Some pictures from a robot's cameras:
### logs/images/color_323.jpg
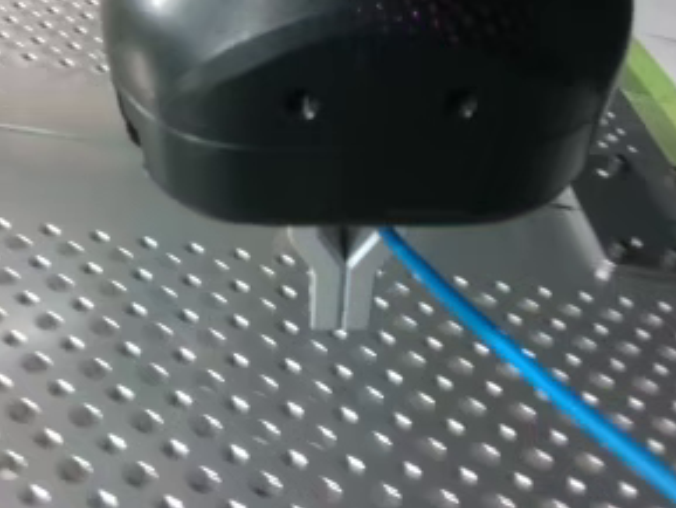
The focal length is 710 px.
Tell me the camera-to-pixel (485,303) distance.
12.6 inches
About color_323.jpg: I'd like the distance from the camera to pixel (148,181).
13.0 inches
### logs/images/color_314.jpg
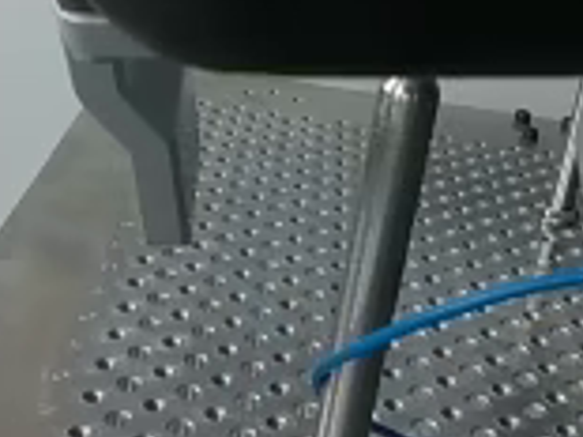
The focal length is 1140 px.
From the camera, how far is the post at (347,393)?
9.2 inches
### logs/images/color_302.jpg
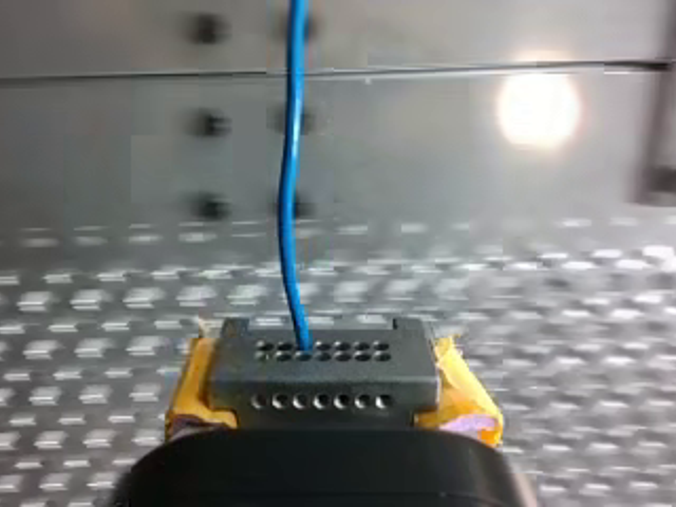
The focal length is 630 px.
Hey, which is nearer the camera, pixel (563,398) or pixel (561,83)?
pixel (561,83)
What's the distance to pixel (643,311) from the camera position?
10.1 inches
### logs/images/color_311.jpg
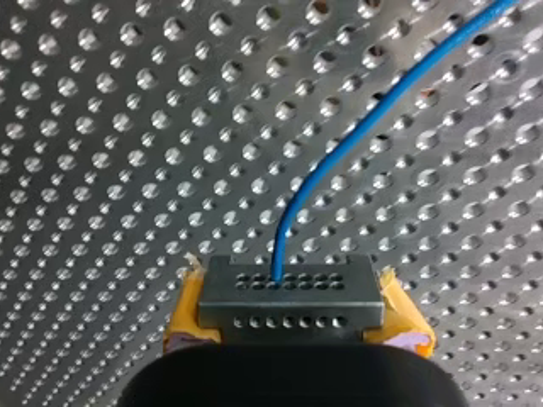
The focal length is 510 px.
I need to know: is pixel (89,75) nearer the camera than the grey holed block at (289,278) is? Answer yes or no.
no
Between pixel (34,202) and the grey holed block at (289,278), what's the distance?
8.7 inches
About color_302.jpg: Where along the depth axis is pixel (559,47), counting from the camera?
8.9 inches
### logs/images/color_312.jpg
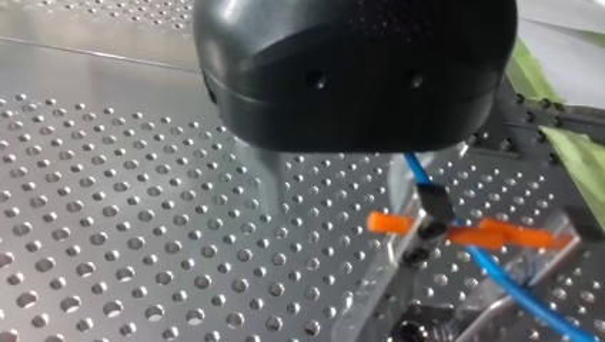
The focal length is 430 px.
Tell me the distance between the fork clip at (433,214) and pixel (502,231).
0.7 inches
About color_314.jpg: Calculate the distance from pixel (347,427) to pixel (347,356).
0.8 inches
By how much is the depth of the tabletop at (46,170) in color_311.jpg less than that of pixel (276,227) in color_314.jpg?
9.4 inches
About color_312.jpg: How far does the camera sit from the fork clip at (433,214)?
2.5 inches
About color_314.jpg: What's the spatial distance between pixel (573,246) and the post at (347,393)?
12.9 inches
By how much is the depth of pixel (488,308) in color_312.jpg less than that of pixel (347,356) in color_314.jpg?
5.4 inches
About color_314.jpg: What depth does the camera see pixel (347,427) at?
9.4 inches
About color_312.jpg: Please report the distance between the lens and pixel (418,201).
2.6 inches
